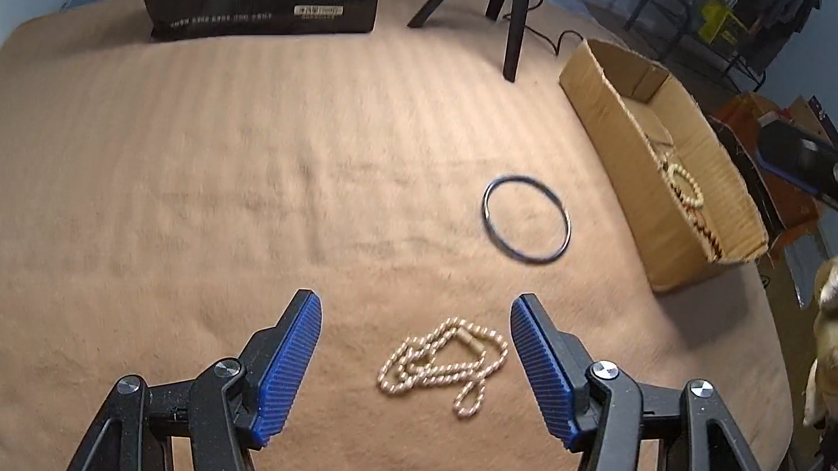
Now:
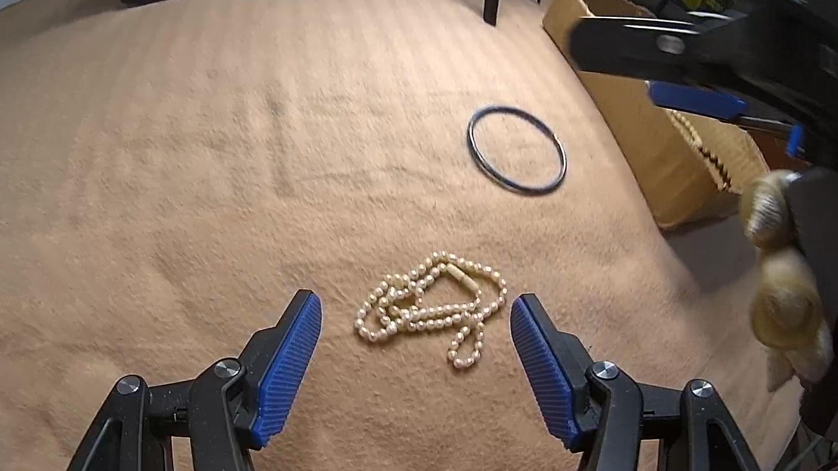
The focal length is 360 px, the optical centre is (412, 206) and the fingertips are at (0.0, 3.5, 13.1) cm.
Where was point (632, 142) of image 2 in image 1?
[634, 206]
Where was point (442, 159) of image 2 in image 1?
[459, 231]
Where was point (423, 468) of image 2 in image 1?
out of view
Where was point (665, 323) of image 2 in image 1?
[649, 378]
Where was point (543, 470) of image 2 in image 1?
out of view
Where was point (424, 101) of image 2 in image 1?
[444, 170]
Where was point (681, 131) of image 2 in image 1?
[679, 205]
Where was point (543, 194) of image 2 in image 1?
[546, 263]
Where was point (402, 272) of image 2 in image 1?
[419, 335]
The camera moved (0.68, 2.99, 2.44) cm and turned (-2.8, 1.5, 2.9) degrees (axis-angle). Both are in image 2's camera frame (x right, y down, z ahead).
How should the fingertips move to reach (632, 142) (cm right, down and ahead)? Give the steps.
In image 1: (634, 206)
Lens distortion: too large to triangulate
Depth by eye ≈ 24.1 cm
Right of the camera ≈ 17.2 cm
Down from the camera ≈ -5.0 cm
Offset = (right, down, depth) − fingertips = (17.2, -5.0, 24.1) − (0.0, 3.5, 13.1) = (17.2, -8.5, 11.0) cm
Between the fingers? no
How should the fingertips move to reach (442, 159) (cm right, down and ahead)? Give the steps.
In image 1: (459, 231)
Lens distortion: small
Without the rotation = (459, 231) rotated by (2.8, -1.5, -2.9) degrees = (450, 211)
Parallax in y = 211 − 159 = 52 px
Pixels from centre = 211 − 206 = 5 px
Depth = (focal length × move down − pixels from centre × move ahead) / parallax = (360 × 2.99 − 5 × 2.44) / 52 = (1076.4 − 12.2) / 52 = 1064.2 / 52 = 20.5 cm
Right of the camera = (x − centre x) × depth / focal length = (442 − 412) × 20.5 / 360 = 1.7 cm
Down from the camera = (y − centre y) × depth / focal length = (159 − 206) × 20.5 / 360 = -2.7 cm
Offset = (right, down, depth) − fingertips = (1.7, -2.7, 20.5) − (0.0, 3.5, 13.1) = (1.7, -6.2, 7.4) cm
Between the fingers? no
